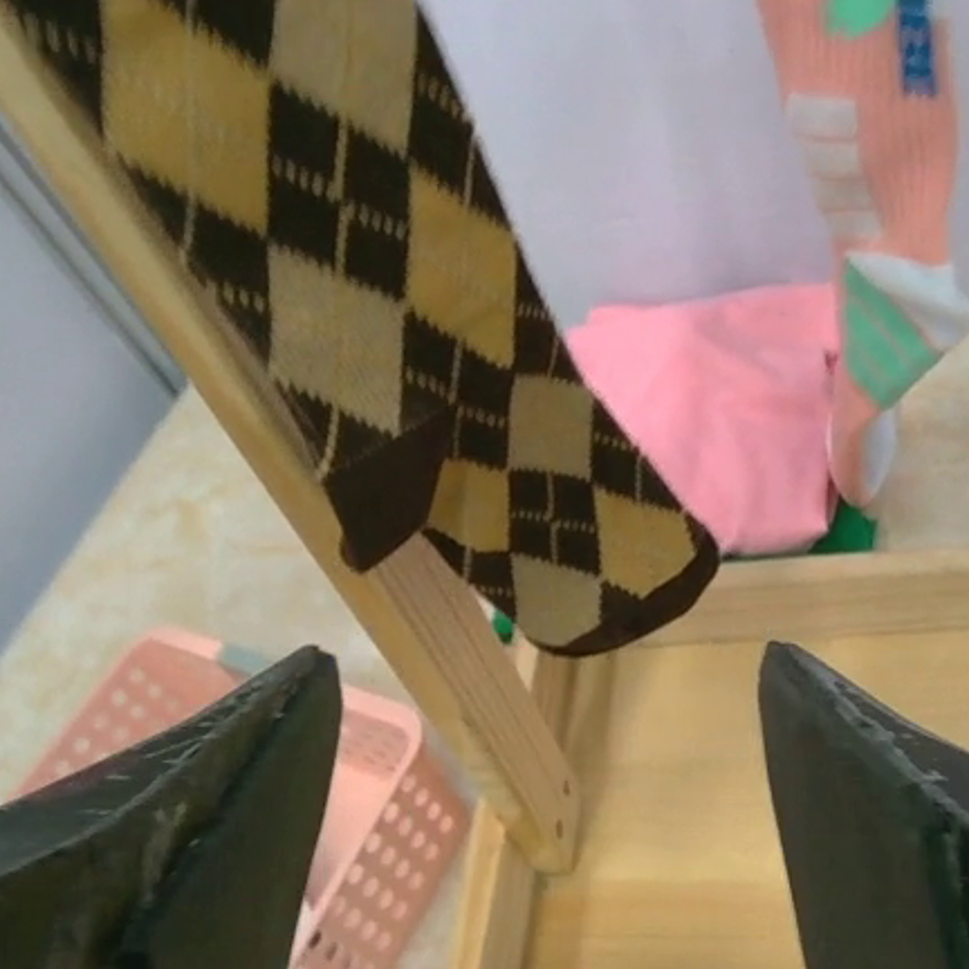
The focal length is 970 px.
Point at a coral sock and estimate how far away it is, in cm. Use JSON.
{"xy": [855, 37], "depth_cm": 30.8}
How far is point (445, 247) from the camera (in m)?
0.242
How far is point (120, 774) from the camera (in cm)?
9.2
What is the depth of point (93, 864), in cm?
7.2
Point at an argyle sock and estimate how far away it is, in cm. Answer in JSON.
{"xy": [268, 97], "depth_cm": 20.4}
